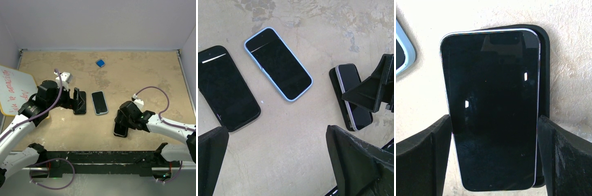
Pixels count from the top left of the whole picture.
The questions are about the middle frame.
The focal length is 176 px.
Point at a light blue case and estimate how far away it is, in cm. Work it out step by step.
Pixel: (278, 63)
Endpoints: (255, 34), (303, 94)
Size in pixels = √((303 - 255)² + (94 - 34)²) = 77 px
Real size ≈ 15.3 cm
Distance from the camera = focal length × real size / size in pixels = 176 × 15.3 / 77 = 35.0 cm
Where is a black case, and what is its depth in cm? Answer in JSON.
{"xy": [222, 87], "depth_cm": 31.2}
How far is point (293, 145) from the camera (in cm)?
35.2
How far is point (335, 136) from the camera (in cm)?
12.6
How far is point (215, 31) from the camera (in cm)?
33.3
